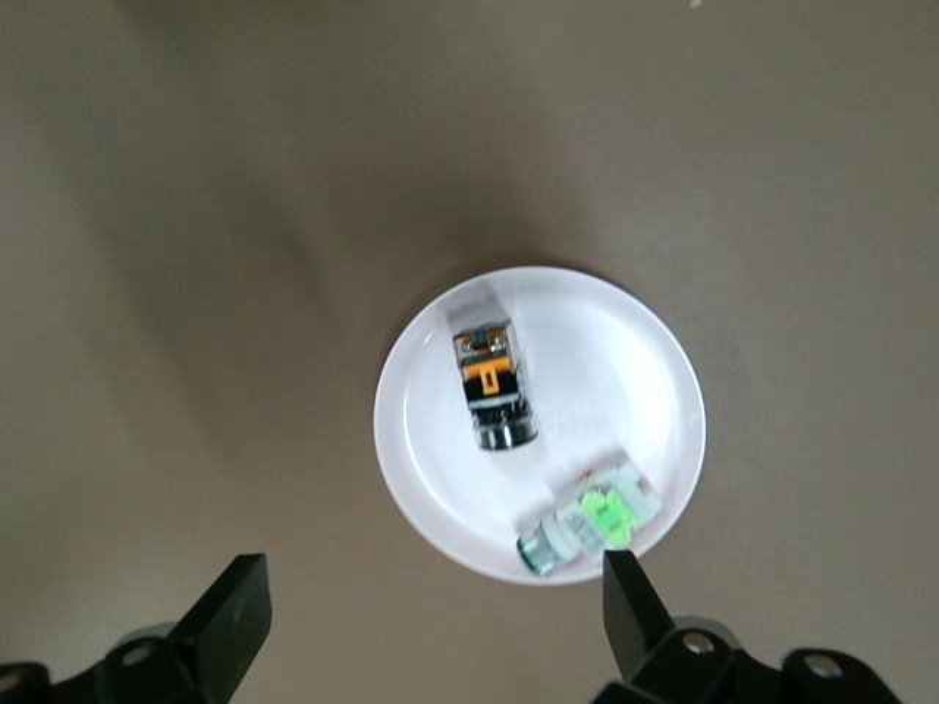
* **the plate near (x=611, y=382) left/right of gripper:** right
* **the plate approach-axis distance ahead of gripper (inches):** 6.0
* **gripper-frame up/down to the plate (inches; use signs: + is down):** -1.1
